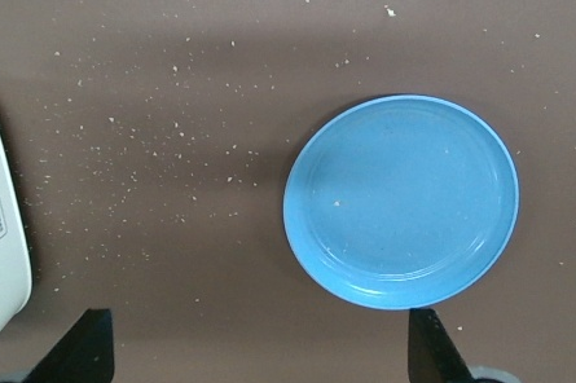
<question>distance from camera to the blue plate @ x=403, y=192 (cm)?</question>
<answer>43.5</answer>
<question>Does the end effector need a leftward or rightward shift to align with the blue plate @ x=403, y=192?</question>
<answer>right</answer>
